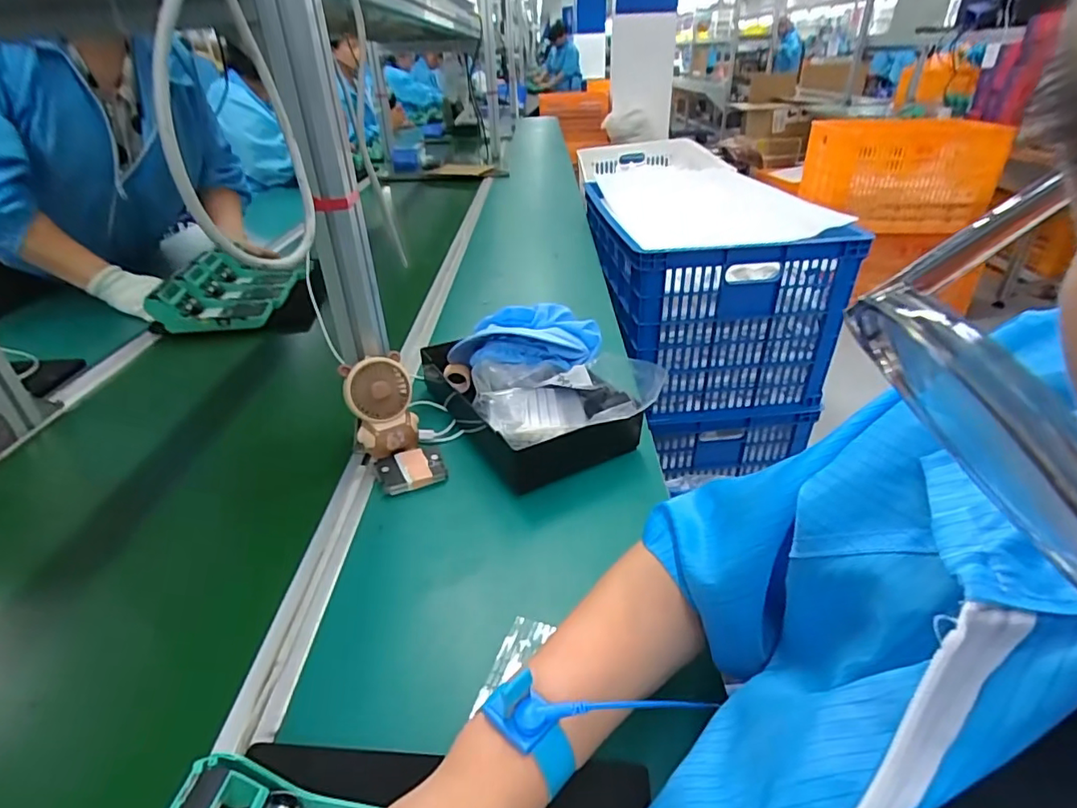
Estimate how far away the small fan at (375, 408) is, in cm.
59.5
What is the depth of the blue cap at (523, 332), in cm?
68.2
